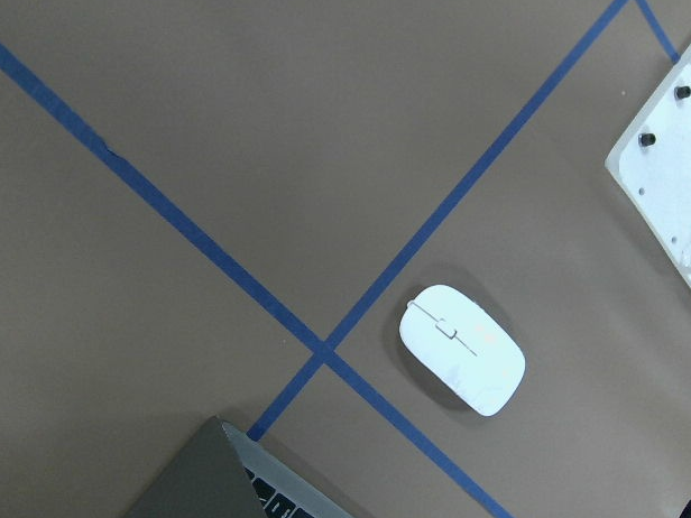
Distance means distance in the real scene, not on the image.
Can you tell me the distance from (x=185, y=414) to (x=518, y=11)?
37.1 centimetres

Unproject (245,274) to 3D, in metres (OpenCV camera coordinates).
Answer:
(-0.063, 0.010, 0.328)

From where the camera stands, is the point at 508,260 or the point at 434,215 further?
the point at 508,260

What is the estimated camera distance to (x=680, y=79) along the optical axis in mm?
452

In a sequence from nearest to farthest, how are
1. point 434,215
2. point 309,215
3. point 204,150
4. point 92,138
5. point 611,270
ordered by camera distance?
1. point 92,138
2. point 204,150
3. point 309,215
4. point 434,215
5. point 611,270

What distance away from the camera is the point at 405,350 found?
375 millimetres

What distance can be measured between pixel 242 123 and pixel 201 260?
0.289ft

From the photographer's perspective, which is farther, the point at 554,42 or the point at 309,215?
the point at 554,42

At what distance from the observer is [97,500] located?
0.30m

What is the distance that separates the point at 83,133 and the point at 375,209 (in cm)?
18.4

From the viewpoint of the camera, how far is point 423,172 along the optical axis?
372 mm

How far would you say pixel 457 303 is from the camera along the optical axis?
1.210 feet

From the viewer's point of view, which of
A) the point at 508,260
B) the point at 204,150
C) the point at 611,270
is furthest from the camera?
the point at 611,270

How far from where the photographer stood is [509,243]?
15.92 inches

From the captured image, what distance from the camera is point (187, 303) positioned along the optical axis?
315 mm

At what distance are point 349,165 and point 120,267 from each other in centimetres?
15.7

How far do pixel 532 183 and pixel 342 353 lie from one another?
0.656 feet

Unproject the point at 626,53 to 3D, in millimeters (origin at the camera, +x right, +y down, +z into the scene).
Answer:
(235, -172, 437)

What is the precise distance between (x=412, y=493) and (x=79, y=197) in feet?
0.99

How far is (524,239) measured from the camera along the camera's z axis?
16.11 inches

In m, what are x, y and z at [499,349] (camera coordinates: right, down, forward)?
(0.112, 0.066, 0.379)

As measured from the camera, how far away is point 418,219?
0.37 m

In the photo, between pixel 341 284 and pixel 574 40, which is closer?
pixel 341 284
